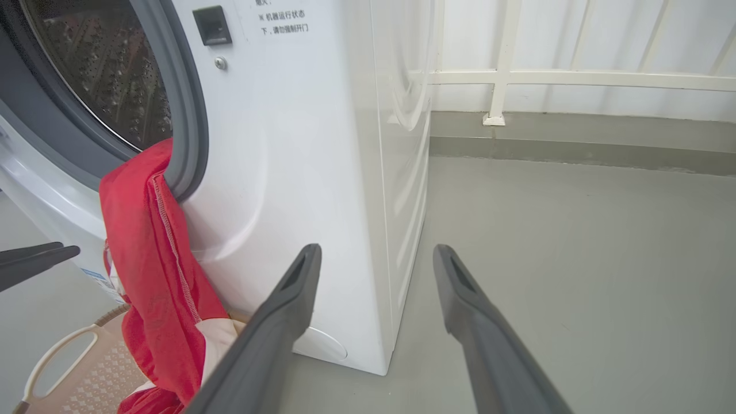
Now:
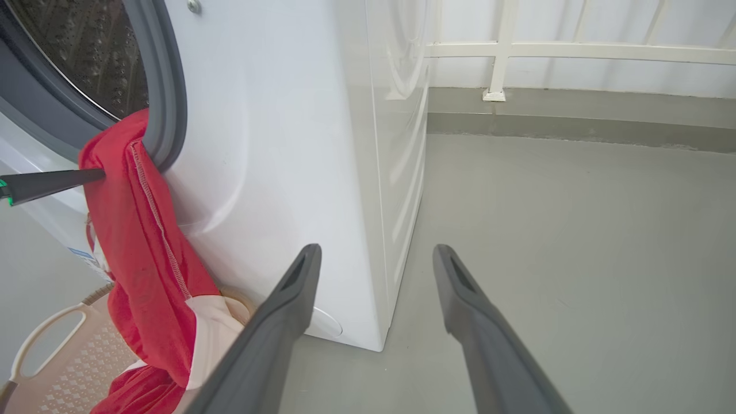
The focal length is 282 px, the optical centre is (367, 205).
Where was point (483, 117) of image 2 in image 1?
[484, 141]
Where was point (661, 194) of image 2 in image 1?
[660, 217]
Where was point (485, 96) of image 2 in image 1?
[485, 121]
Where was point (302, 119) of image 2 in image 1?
[316, 163]
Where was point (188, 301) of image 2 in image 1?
[198, 324]
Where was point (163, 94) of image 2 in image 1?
[187, 134]
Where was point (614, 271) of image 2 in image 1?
[615, 295]
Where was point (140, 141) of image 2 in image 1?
[162, 174]
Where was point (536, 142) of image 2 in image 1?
[536, 165]
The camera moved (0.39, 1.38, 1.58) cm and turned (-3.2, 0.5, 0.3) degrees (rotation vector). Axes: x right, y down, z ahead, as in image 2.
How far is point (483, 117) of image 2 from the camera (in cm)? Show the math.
Match in image 1: (484, 141)
Lens distortion: small
Without the rotation = (484, 141) rotated by (3.2, -0.5, -0.3) degrees = (482, 124)
Parallax in y = 124 - 117 = 7 px, too small to triangulate
Depth by eye ≈ 79.6 cm
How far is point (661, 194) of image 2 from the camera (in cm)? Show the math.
Match in image 1: (660, 217)
Lens distortion: too large to triangulate
Depth by eye ≈ 58.0 cm
